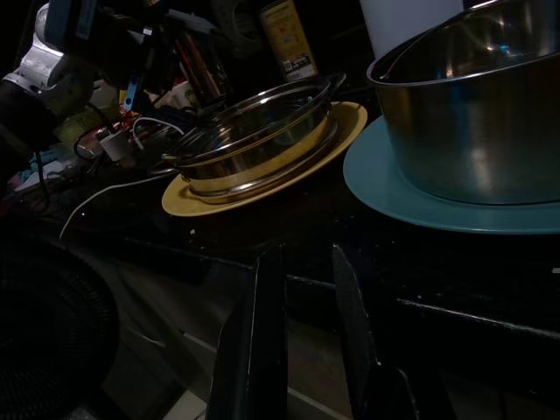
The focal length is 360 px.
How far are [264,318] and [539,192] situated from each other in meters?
0.14

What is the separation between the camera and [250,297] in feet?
0.25

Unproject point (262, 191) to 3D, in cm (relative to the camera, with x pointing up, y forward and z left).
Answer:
(1.0, 27.9, 1.4)

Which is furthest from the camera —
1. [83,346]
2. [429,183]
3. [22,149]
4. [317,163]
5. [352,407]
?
[83,346]

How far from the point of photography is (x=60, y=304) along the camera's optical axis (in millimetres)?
629

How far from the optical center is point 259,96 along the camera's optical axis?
0.39m

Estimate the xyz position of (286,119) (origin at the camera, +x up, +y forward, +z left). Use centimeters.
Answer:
(6.4, 27.0, -0.6)

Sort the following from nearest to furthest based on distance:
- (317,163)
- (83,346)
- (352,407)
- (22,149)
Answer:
(352,407) → (317,163) → (22,149) → (83,346)

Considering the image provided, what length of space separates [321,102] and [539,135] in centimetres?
16.6

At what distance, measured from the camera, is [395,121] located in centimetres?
18.9

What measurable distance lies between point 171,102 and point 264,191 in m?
0.72

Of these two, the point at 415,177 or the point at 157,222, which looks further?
the point at 157,222

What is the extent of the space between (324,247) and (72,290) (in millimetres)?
619

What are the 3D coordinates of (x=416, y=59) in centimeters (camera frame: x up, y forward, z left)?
(9.7, 23.6, -9.3)

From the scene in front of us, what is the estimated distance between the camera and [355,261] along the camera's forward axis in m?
0.09

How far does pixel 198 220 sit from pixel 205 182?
0.04m

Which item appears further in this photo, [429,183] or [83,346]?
[83,346]

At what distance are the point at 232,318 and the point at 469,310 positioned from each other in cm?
10.4

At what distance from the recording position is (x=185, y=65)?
63.5 centimetres

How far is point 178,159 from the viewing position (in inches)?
11.68

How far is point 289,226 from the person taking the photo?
24.0 centimetres

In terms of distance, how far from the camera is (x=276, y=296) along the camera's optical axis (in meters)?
0.08

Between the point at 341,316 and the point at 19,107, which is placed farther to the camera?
the point at 19,107
